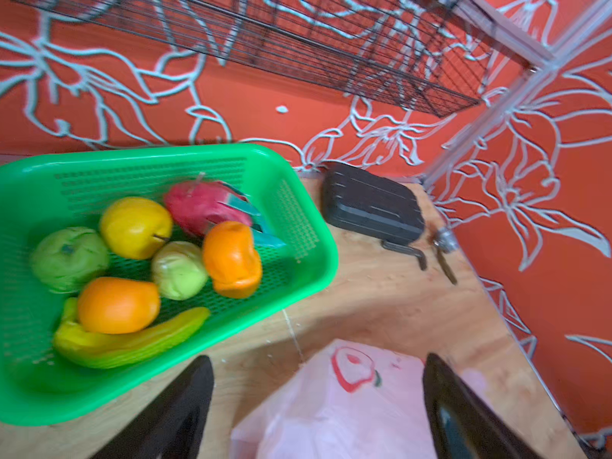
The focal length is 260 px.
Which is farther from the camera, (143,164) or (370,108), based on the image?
(370,108)

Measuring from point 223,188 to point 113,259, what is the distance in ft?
0.567

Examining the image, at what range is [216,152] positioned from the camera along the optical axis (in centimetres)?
41.6

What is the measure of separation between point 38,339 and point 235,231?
0.702ft

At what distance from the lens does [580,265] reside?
559 mm

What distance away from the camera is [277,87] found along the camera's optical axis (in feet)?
1.468

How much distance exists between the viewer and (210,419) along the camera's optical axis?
32.5 centimetres

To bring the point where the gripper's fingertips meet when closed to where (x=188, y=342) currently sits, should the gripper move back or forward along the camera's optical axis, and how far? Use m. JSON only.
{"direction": "forward", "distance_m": 0.180}

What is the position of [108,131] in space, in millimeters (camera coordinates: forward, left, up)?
(423, 318, 148)

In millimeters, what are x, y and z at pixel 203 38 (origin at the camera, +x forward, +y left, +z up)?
(356, 142, 249)

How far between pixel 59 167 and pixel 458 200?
0.909 meters

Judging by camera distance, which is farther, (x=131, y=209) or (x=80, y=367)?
(x=131, y=209)

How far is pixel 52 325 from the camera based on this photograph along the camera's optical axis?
11.87 inches

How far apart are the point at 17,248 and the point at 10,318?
0.083 metres

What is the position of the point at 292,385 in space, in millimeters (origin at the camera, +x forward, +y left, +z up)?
(307, 15, -170)

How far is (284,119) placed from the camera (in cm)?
51.0

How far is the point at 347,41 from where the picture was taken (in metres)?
0.412

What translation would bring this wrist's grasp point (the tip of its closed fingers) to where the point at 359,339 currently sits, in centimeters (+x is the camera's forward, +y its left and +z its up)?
(35.8, -9.2, -13.2)

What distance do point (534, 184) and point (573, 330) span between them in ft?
1.083

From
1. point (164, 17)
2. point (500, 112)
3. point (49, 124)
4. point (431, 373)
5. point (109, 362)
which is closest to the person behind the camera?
point (431, 373)

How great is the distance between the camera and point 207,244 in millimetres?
317

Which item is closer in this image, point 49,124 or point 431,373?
point 431,373

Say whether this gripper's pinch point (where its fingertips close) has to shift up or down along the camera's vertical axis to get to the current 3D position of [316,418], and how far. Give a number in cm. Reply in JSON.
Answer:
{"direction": "down", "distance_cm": 13.5}

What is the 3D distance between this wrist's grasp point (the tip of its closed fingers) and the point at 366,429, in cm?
23.3

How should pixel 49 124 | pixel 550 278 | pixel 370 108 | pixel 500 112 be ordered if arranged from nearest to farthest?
pixel 49 124, pixel 370 108, pixel 550 278, pixel 500 112

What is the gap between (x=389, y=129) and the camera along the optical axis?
2.050ft

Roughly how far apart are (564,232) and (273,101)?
71.2 centimetres
